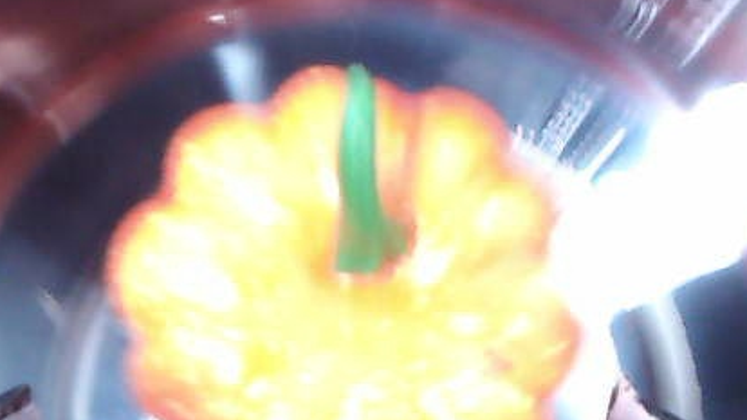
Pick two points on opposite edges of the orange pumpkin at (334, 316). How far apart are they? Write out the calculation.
Actual size ≈ 7.0 cm
Edges: (137, 398), (551, 228)
Size in the image = √((551 − 137)² + (398 − 228)²) = 448 px
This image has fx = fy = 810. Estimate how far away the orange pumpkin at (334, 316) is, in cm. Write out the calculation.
Distance from the camera = focal length × actual size / size in the image = 810 × 7.0 / 448 = 12.7 cm
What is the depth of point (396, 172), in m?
0.127
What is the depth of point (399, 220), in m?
0.124
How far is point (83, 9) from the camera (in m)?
0.165
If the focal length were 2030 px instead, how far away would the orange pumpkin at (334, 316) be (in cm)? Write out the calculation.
Distance from the camera = focal length × actual size / size in the image = 2030 × 7.0 / 448 = 31.7 cm
